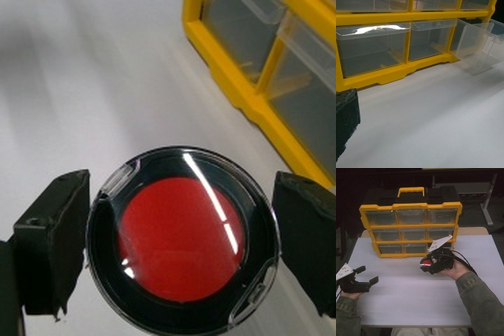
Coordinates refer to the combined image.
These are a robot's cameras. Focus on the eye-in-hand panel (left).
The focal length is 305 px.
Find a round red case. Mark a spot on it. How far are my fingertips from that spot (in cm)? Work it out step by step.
Where the fingertips would meet: pixel (174, 191), depth ≈ 11.2 cm
Round red case: pixel (182, 240), depth ≈ 8.1 cm
Ahead = object depth − fingertip depth = 8.1 − 11.2 = -3.1 cm
Right of the fingertips ≈ 0.0 cm
Down from the fingertips ≈ 1.1 cm
Distance = √(ahead² + right² + down²) = √((-3.1)² + 0.0² + 1.1²) = 3.3 cm
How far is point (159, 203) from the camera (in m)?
0.084
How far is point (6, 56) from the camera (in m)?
0.335
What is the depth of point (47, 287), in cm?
6.9
